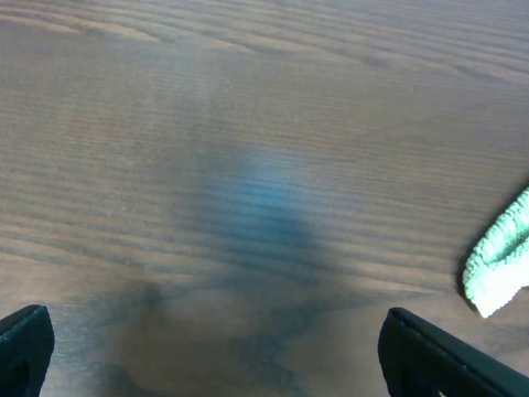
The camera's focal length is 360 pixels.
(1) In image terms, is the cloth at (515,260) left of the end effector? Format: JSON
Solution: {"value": false}
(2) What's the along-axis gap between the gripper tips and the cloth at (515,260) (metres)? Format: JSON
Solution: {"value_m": 0.099}
